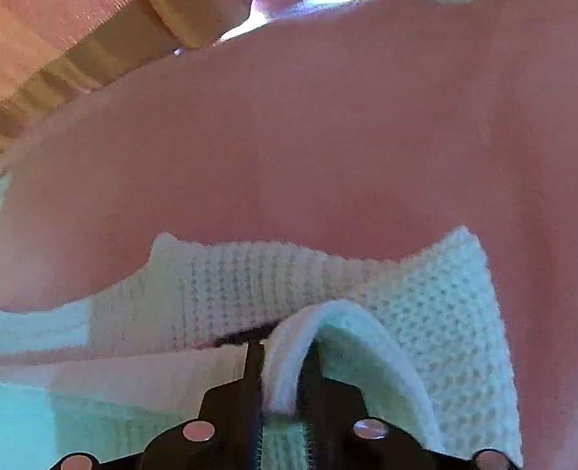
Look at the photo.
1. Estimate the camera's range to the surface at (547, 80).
approximately 6.7 inches
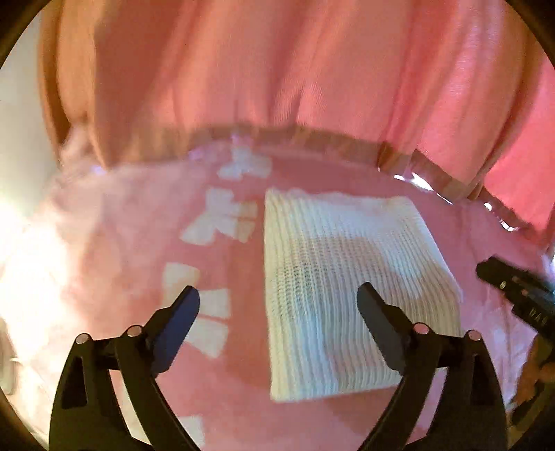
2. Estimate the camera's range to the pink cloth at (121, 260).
approximately 8.7 inches
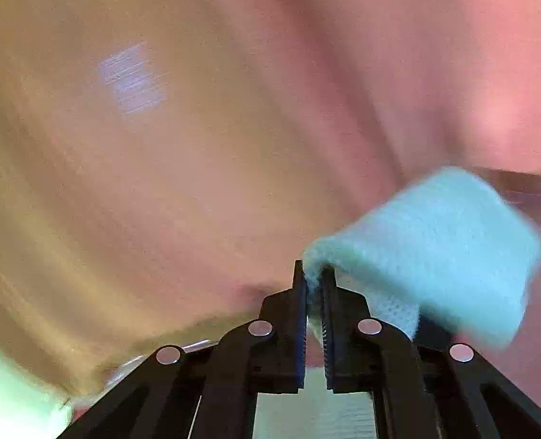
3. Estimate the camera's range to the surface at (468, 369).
approximately 2.3 inches
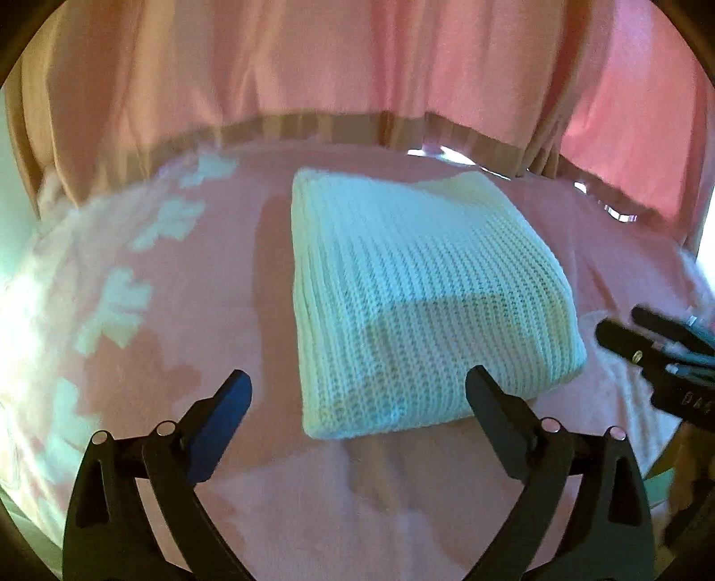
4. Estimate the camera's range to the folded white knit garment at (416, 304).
approximately 6.2 inches
